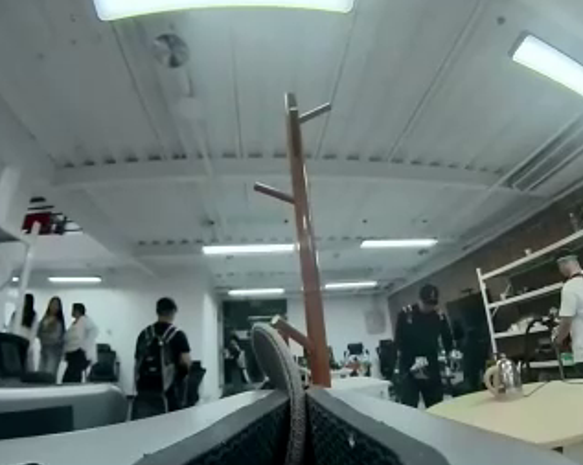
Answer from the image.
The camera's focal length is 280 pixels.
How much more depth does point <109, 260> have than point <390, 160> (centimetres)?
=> 143
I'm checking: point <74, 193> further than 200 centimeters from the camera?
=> Yes.
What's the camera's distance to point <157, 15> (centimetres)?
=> 126
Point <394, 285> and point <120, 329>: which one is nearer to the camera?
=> point <120, 329>
